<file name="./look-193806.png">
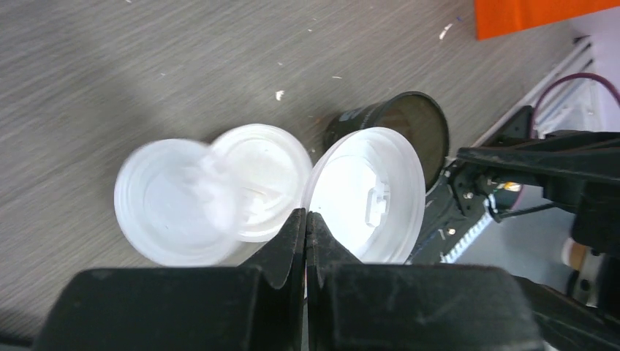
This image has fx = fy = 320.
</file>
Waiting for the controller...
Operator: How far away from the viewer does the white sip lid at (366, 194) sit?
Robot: 0.181 m
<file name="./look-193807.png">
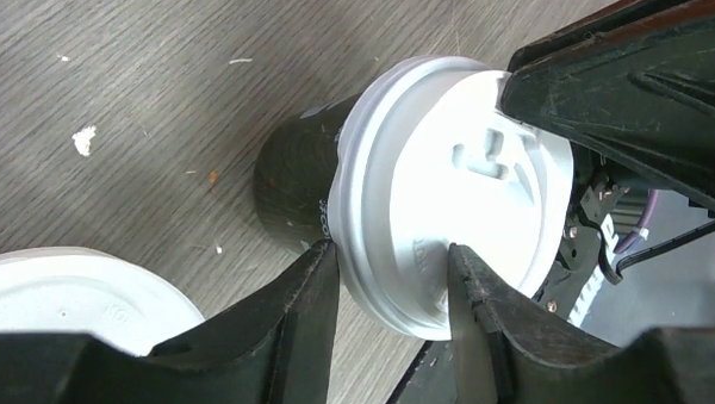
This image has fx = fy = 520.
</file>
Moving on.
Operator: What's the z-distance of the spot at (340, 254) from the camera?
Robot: 0.142 m
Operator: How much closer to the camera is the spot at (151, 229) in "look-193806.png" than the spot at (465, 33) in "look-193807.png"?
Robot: 0.049 m
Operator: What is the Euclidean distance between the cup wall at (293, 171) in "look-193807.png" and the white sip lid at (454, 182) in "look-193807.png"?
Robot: 0.062 m
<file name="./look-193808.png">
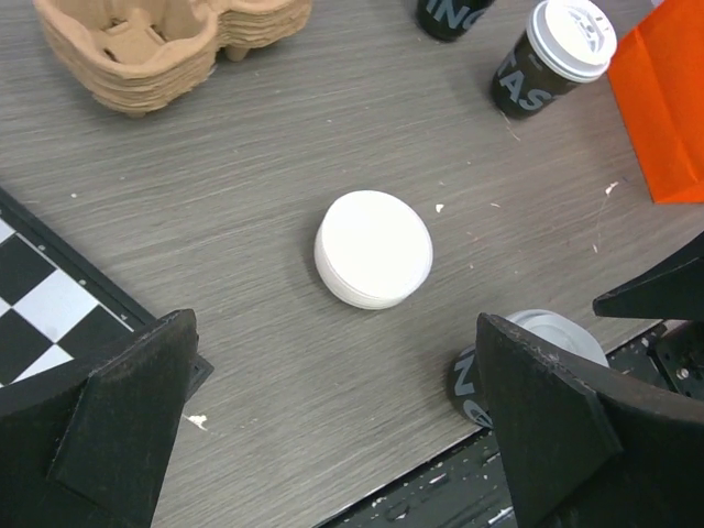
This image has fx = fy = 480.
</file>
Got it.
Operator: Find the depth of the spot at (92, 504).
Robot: 0.087 m
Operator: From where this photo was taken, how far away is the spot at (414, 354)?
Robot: 0.397 m
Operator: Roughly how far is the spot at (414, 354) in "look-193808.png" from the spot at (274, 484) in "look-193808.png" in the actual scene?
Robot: 0.148 m
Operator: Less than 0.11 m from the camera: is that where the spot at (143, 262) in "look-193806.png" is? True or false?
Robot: false
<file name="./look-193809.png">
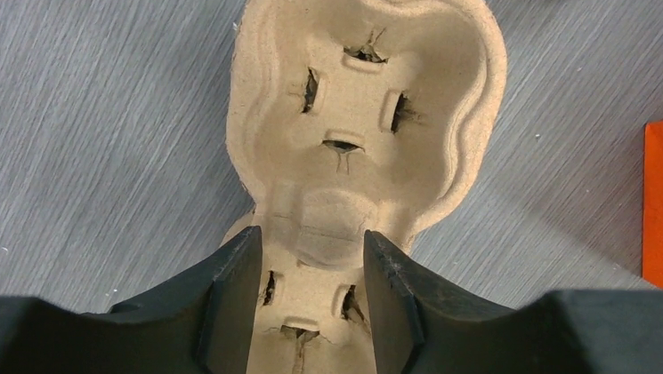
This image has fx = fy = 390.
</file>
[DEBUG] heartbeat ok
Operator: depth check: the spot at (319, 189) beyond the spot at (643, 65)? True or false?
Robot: false
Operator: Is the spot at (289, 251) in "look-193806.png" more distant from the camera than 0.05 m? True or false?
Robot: true
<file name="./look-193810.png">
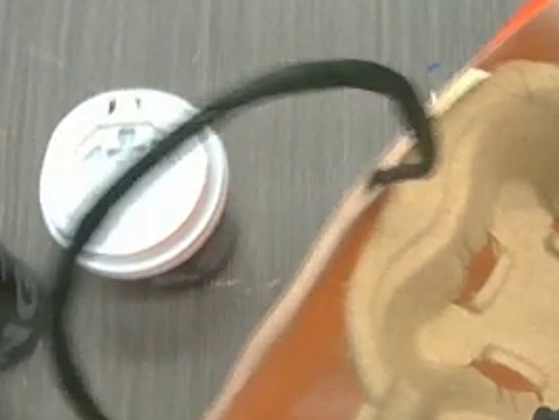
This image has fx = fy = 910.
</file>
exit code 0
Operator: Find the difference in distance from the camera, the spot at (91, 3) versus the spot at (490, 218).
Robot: 0.349 m
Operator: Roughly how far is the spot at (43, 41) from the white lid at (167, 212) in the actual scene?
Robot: 0.215 m
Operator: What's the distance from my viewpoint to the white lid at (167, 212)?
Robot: 0.410 m
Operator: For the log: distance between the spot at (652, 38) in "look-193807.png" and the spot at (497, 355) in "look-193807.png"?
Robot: 0.094 m
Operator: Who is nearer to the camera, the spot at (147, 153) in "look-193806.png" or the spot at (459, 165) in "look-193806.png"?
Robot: the spot at (147, 153) in "look-193806.png"
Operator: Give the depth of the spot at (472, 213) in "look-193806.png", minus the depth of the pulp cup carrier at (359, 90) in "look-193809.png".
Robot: 0.250 m
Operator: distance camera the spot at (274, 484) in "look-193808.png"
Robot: 0.330 m
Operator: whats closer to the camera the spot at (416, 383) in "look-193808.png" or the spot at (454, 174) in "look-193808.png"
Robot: the spot at (416, 383) in "look-193808.png"
